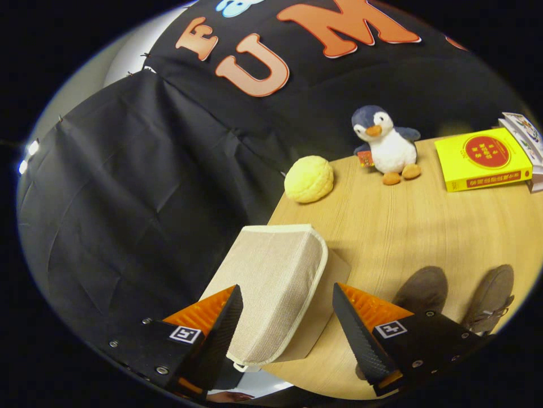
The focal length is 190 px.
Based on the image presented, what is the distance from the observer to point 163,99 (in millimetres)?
738

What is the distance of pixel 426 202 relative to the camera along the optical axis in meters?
0.31

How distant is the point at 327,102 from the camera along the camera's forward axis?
55.9cm

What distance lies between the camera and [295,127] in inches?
29.79

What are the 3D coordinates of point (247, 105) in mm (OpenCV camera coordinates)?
(-119, -519, 737)

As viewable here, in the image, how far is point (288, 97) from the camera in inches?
24.31

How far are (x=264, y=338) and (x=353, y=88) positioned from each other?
29.56 inches

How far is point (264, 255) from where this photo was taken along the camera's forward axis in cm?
29.3

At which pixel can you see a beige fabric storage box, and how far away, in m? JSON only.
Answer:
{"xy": [272, 266], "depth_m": 0.264}

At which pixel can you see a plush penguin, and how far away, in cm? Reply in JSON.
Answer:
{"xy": [387, 147], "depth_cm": 37.3}

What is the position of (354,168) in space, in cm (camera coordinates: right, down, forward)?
(27.5, -13.9, 56.8)

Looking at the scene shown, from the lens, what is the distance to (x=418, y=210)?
0.31 meters

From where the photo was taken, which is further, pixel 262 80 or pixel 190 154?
pixel 190 154

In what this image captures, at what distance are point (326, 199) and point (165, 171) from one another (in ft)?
2.39

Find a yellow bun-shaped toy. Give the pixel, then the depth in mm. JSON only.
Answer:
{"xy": [309, 178], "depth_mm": 527}

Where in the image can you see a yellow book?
(485, 158)

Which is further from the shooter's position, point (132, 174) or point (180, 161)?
point (180, 161)

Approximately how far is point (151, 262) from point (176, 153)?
60.0 centimetres

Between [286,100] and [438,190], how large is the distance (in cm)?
64.1

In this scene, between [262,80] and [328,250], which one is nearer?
[328,250]

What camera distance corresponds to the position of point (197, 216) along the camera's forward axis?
838 mm
